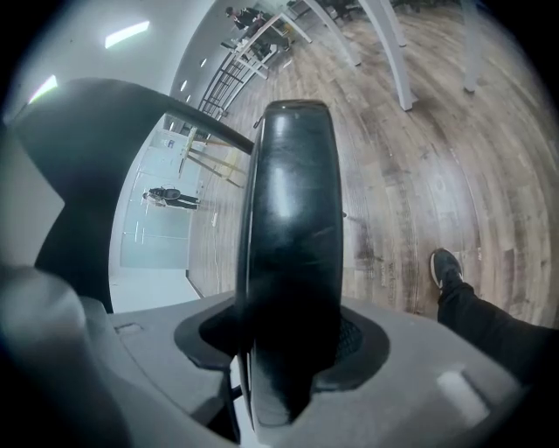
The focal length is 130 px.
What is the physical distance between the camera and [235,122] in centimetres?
238.6

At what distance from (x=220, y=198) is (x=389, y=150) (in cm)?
225.9

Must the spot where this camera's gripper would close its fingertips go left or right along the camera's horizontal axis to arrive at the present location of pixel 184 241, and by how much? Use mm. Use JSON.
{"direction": "left", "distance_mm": 3325}

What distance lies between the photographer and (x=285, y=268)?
0.224 ft

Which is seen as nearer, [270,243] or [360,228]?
[270,243]

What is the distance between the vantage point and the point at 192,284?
2.876 metres

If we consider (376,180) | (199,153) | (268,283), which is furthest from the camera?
(199,153)

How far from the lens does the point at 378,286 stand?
479mm

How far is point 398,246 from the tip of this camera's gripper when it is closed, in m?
0.609

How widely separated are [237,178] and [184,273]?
156.91 inches

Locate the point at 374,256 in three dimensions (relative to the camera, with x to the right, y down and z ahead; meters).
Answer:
(0.419, 0.144, 0.517)

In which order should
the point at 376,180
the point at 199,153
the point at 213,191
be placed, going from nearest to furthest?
the point at 376,180
the point at 199,153
the point at 213,191

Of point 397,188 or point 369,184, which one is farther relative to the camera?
point 369,184

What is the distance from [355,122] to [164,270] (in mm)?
5438

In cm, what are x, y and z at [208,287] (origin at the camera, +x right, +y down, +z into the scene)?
(-131.2, 111.6, 204.5)

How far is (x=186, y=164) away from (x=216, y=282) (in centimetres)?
485.4

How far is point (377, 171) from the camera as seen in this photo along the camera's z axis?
53.4 centimetres

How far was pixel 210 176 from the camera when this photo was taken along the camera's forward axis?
9.790 feet

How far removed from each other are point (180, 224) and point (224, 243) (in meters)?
3.475

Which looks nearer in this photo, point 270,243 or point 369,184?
point 270,243

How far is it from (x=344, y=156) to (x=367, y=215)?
14.65 inches

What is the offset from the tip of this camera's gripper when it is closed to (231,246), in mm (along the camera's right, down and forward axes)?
(-617, 210, 1441)

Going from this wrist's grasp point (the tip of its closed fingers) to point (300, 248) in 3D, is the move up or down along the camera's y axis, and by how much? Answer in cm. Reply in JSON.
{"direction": "up", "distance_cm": 4.1}

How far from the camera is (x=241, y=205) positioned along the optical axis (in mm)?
1501

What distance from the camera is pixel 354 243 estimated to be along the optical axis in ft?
1.942

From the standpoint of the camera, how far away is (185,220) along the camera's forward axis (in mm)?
4036

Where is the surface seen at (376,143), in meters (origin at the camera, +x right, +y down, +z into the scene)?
(0.498, -0.429, 0.535)
